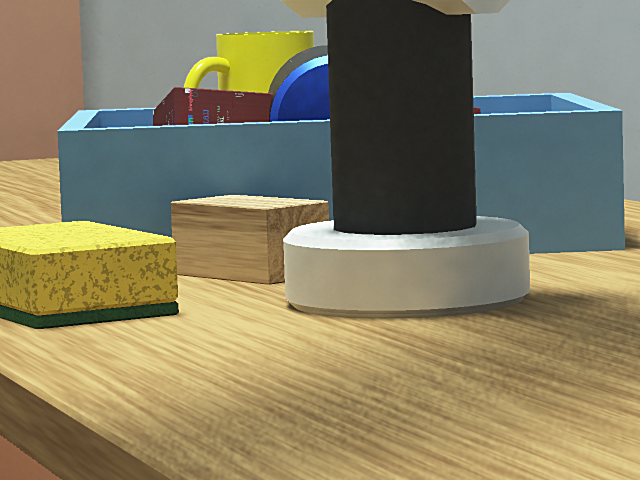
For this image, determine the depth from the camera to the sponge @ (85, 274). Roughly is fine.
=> The camera is 1.1 metres from the sponge @ (85, 274).
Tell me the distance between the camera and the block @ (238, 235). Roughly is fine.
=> Around 1.2 metres.
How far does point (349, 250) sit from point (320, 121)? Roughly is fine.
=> Roughly 0.2 metres.
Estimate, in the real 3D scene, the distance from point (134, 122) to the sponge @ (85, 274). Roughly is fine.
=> approx 0.4 metres
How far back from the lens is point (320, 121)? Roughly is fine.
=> Roughly 1.3 metres from the viewpoint.
